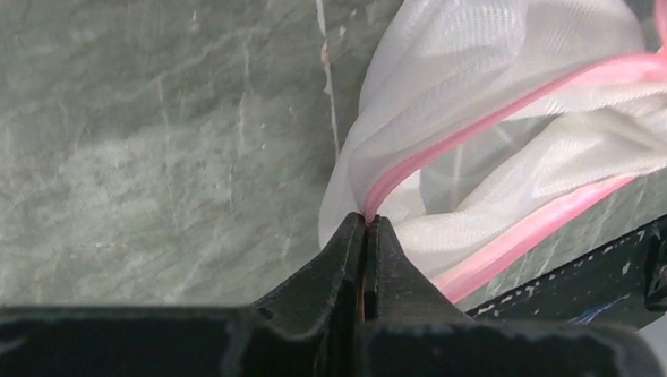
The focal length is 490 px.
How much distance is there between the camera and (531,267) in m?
0.330

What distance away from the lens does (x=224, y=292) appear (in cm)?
23.7

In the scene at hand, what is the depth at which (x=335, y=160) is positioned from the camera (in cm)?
23.0

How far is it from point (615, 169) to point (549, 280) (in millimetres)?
155

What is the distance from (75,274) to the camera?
20.5cm

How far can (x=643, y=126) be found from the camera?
20.4cm

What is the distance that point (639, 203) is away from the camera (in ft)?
1.167

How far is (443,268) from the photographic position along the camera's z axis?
0.214 m

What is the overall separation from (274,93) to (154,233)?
7.6 cm

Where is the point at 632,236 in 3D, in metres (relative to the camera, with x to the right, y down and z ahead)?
(0.242, 0.039, 0.371)

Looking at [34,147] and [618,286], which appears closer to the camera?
[34,147]

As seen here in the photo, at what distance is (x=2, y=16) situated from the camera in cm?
16.0

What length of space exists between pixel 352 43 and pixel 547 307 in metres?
0.263

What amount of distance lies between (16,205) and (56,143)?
1.05 inches

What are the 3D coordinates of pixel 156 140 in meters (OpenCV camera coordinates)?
(-0.067, -0.018, 0.195)

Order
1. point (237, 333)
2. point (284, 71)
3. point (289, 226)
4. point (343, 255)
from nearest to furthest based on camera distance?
1. point (237, 333)
2. point (343, 255)
3. point (284, 71)
4. point (289, 226)

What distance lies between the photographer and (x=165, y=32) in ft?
0.588

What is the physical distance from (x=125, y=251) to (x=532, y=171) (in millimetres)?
175

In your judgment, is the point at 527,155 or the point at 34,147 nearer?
the point at 34,147

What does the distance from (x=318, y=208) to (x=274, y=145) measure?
0.133 feet

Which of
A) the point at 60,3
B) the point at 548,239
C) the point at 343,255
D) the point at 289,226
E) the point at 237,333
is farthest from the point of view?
the point at 548,239

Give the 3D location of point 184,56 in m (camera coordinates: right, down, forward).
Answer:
(-0.054, -0.049, 0.185)

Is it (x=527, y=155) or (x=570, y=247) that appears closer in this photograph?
(x=527, y=155)
